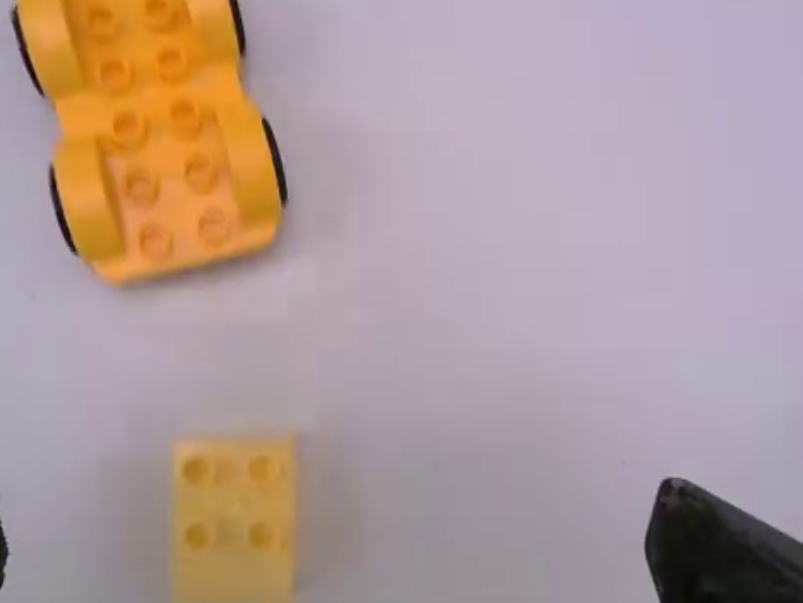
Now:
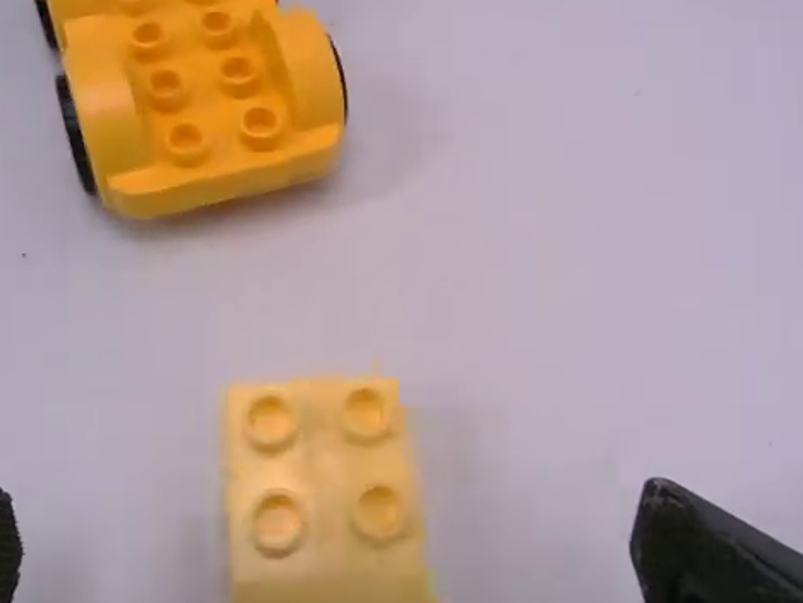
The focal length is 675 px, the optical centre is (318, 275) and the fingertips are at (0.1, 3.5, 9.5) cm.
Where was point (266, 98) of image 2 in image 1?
[218, 194]
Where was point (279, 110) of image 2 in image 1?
[228, 207]
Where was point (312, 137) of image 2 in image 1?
[253, 234]
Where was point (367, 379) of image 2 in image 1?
[266, 450]
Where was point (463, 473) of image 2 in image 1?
[341, 481]
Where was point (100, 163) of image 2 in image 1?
[82, 249]
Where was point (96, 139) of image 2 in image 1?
[79, 234]
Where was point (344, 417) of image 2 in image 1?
[248, 473]
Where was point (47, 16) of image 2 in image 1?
[36, 81]
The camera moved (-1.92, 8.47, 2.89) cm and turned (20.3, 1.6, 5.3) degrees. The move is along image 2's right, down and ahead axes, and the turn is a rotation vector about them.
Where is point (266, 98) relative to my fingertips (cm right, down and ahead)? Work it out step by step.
In image 1: (218, 194)
Lens distortion: small
With the camera's turn undone = (218, 194) rotated by (-20.3, -1.6, -5.3) degrees = (200, 447)
Disparity in y = 447 - 98 = 349 px
Pixels from centre = 447 - 275 = 172 px
Depth = (focal length * move down - pixels from centre * move ahead) / disparity = (675 * 8.47 - 172 * 2.89) / 349 = (5717.25 - 497.08) / 349 = 5220.17 / 349 = 15.0 cm
Right of the camera = (x - centre x) * depth / focal length = (266 - 318) * 15.0 / 675 = -1.2 cm
Down from the camera = (y - centre y) * depth / focal length = (98 - 275) * 15.0 / 675 = -3.9 cm
Offset = (right, down, depth) - fingertips = (-1.2, -3.9, 15.0) - (0.1, 3.5, 9.5) = (-1.3, -7.4, 5.5) cm
Between the fingers? no
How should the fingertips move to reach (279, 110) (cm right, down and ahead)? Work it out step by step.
In image 1: (228, 207)
Lens distortion: small
With the camera's turn undone = (228, 207) rotated by (-20.3, -1.6, -5.3) degrees = (211, 460)
Disparity in y = 460 - 110 = 350 px
Pixels from centre = 460 - 275 = 185 px
Depth = (focal length * move down - pixels from centre * move ahead) / disparity = (675 * 8.47 - 185 * 2.89) / 350 = (5717.25 - 534.65) / 350 = 5182.6 / 350 = 14.8 cm
Right of the camera = (x - centre x) * depth / focal length = (279 - 318) * 14.8 / 675 = -0.9 cm
Down from the camera = (y - centre y) * depth / focal length = (110 - 275) * 14.8 / 675 = -3.6 cm
Offset = (right, down, depth) - fingertips = (-0.9, -3.6, 14.8) - (0.1, 3.5, 9.5) = (-1.0, -7.1, 5.3) cm
Between the fingers? no
